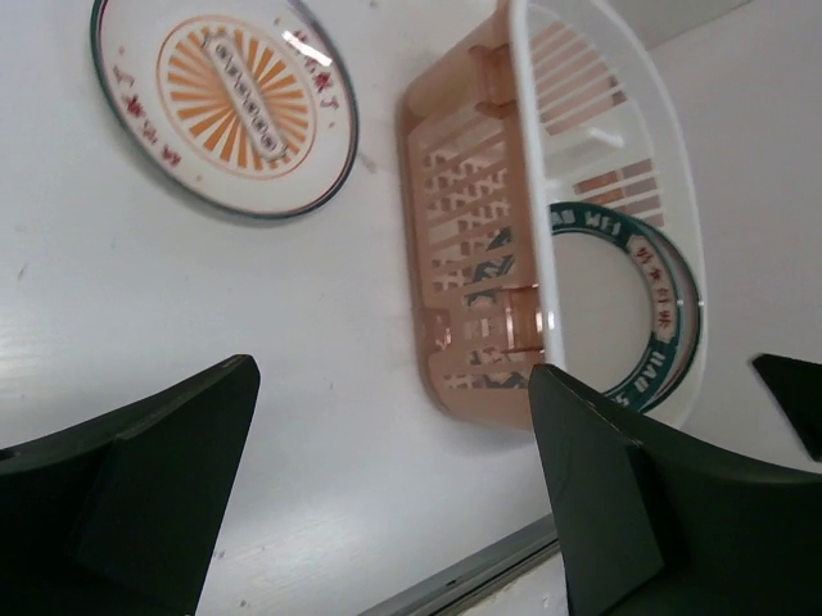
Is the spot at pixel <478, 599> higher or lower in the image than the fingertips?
lower
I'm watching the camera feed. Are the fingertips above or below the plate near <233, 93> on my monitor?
below
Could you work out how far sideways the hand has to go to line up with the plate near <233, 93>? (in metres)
left: 0.130 metres
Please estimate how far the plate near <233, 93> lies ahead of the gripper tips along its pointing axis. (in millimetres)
283 millimetres
